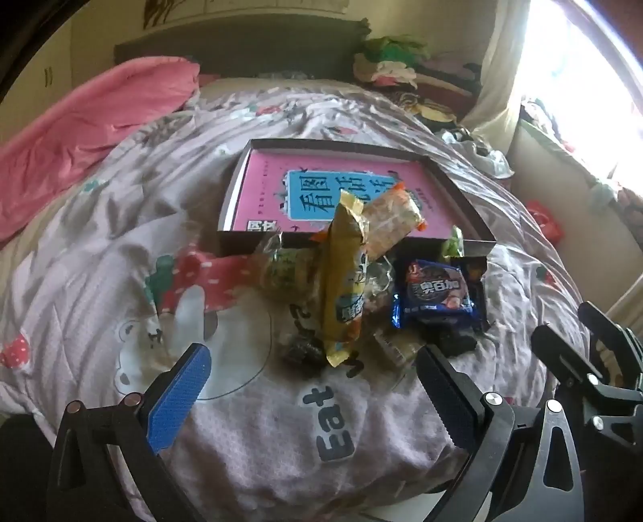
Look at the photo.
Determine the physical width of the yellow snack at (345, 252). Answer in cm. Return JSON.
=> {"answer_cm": 2.7}
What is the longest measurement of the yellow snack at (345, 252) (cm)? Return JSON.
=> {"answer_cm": 11.5}
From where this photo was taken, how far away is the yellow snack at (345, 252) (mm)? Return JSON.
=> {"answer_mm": 154}
